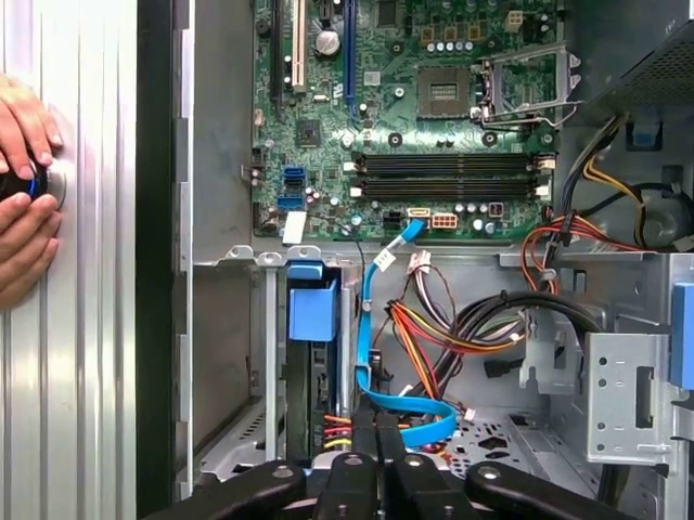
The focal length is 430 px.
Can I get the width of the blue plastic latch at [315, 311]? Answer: 2.4 cm
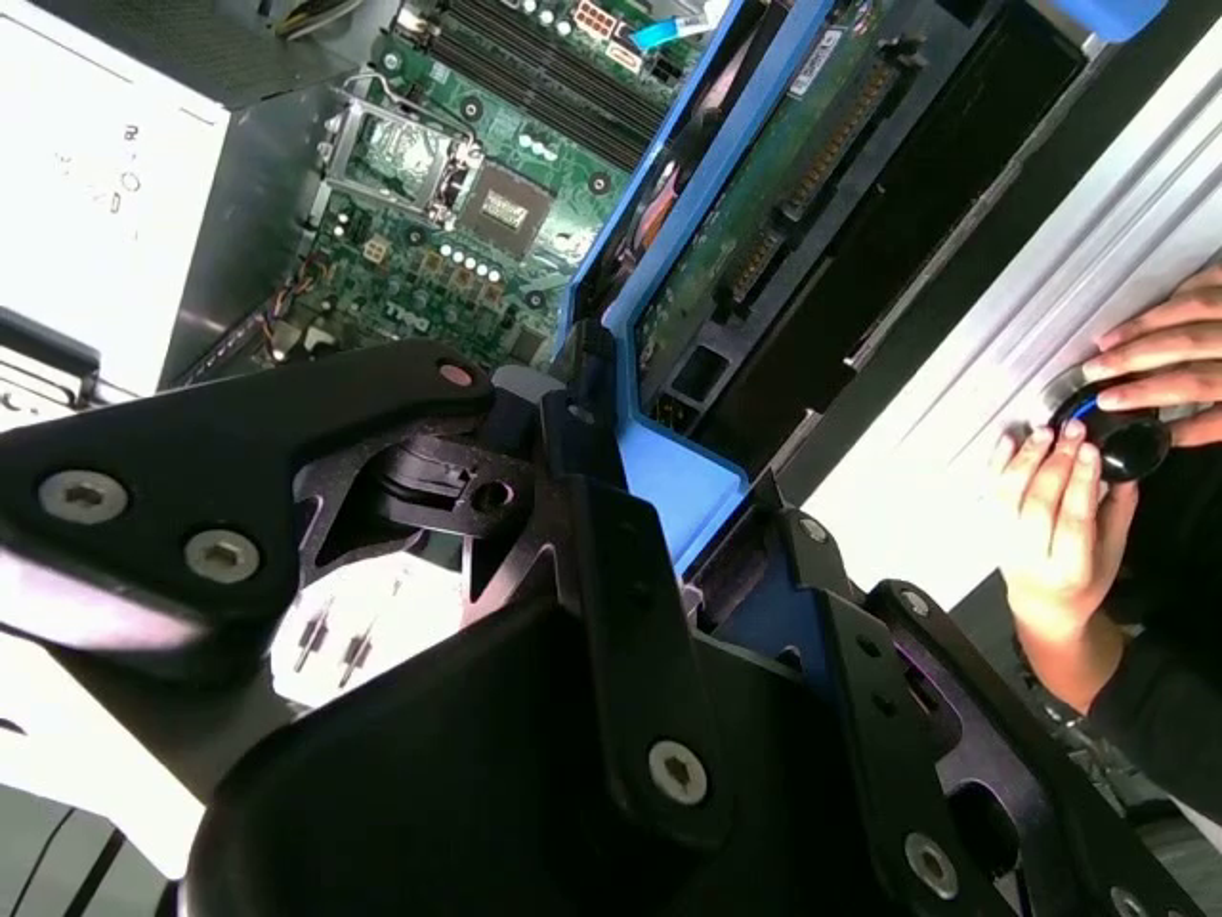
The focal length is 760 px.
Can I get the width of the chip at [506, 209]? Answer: 4.0 cm
